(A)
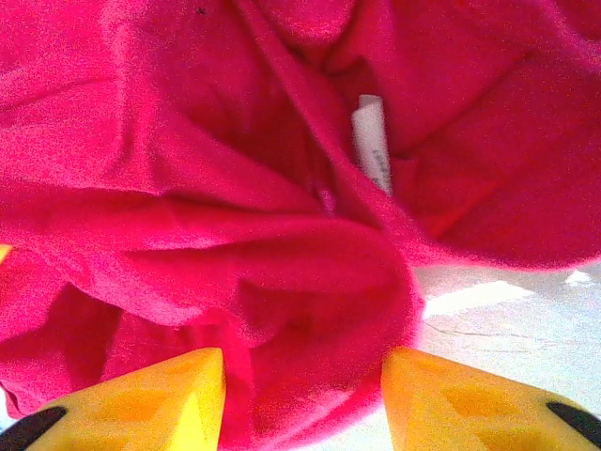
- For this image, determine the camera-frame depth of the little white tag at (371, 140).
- 93 millimetres
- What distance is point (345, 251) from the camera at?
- 95 millimetres
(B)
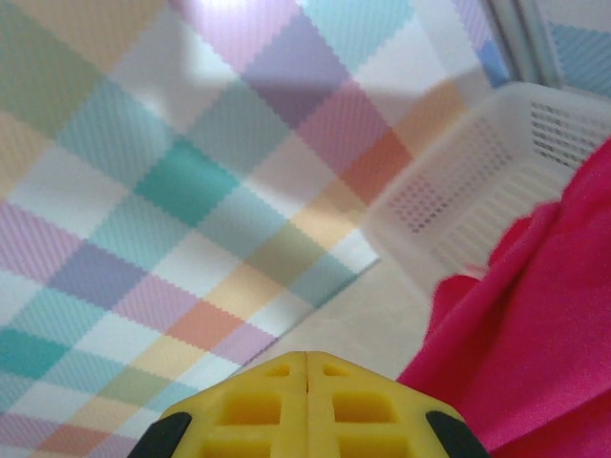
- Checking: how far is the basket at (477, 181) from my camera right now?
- 485 millimetres
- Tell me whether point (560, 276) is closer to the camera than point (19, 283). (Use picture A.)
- yes
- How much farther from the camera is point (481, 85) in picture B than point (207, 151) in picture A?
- 371 millimetres
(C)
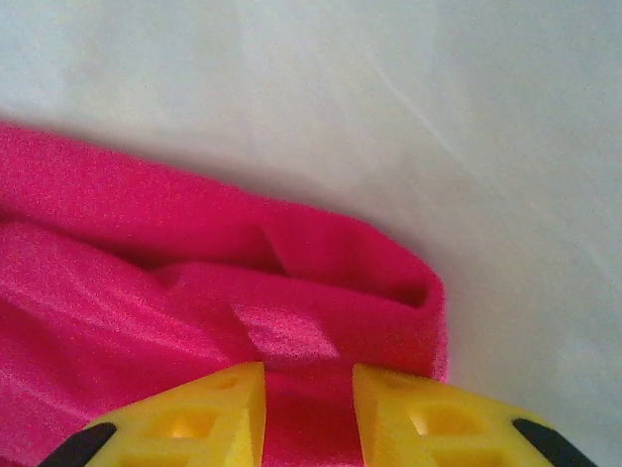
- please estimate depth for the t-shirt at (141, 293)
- 95 millimetres
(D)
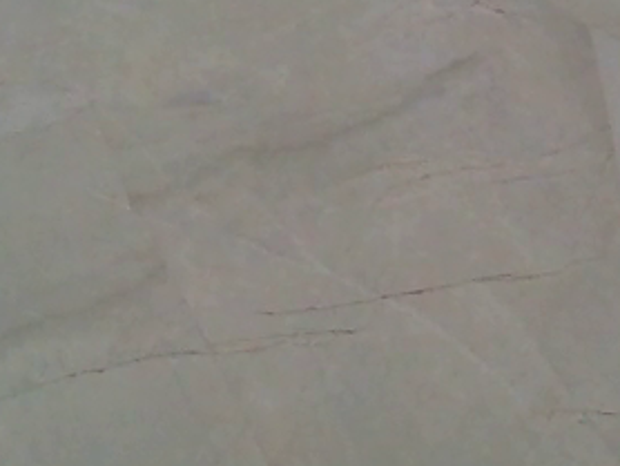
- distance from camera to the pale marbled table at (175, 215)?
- 209 millimetres
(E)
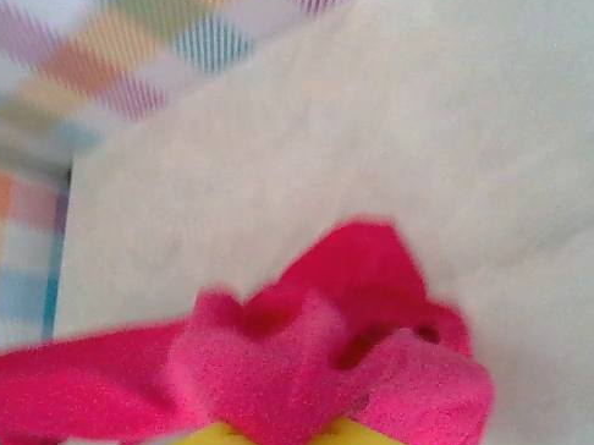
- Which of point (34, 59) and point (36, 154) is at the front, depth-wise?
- point (34, 59)
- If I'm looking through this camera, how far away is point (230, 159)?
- 613 millimetres
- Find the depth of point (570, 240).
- 358 millimetres
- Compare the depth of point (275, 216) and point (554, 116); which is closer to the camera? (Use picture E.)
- point (554, 116)
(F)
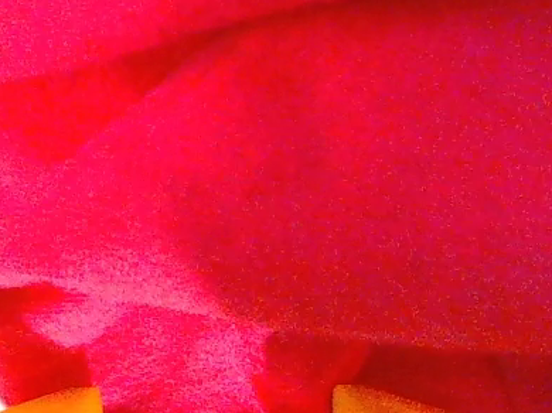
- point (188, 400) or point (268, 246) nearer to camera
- point (268, 246)
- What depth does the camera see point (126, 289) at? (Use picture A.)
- 110 millimetres
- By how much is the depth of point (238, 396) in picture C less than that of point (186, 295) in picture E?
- 524 millimetres
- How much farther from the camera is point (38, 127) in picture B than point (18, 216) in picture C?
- 253 millimetres
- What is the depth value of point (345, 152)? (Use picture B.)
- 465 millimetres
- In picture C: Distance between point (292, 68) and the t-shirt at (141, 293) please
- 63 millimetres
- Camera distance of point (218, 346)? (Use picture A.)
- 118 millimetres
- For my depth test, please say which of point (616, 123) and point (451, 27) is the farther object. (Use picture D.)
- point (451, 27)
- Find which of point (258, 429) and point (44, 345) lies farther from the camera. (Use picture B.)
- point (44, 345)
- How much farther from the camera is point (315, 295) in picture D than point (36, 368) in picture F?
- 89 millimetres
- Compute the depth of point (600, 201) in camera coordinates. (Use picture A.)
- 79 millimetres
